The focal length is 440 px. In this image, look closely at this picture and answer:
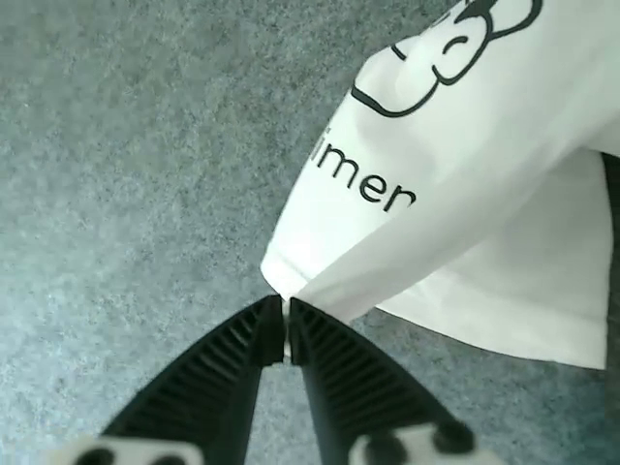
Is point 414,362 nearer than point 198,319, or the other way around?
point 414,362

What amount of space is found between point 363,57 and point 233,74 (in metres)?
0.082

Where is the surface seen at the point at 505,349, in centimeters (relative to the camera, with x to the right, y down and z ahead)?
(8.3, 4.9, 18.6)

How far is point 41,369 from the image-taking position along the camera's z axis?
13.38 inches

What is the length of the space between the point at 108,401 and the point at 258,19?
0.267 m

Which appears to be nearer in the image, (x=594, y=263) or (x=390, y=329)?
(x=594, y=263)

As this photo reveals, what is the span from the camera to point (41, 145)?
0.351 metres

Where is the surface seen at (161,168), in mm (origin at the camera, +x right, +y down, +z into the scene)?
(-96, -43, 286)

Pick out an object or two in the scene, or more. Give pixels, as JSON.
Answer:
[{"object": "white shirt", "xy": [465, 165]}]

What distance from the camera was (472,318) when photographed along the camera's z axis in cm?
19.2

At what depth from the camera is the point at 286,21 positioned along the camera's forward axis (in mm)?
245

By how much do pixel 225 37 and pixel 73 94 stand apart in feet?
0.484

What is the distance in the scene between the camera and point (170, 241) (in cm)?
28.0

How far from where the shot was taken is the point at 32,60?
363mm

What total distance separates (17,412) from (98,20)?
31.4 cm

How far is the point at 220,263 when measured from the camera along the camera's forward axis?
26.0 cm

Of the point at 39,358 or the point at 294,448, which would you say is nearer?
the point at 294,448

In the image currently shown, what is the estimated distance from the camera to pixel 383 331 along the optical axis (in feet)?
0.694
